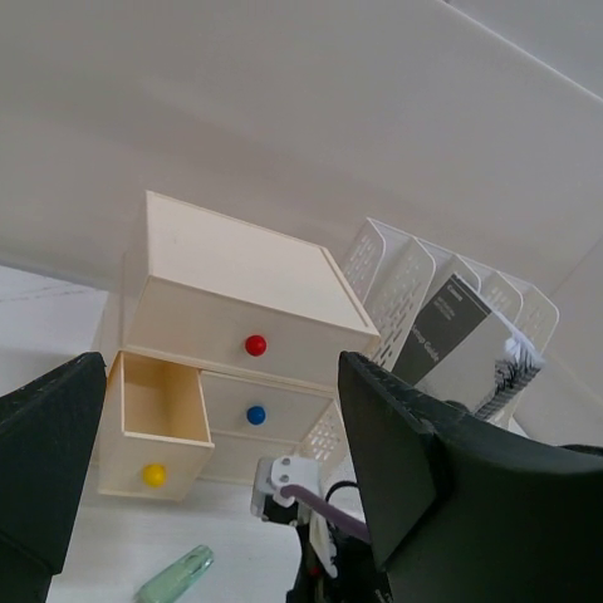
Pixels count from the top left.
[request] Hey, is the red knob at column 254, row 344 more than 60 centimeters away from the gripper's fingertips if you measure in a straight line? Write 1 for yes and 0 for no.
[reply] 0
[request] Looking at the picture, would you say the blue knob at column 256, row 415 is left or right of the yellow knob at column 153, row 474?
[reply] Right
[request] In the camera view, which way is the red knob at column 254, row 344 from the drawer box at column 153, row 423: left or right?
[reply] Right
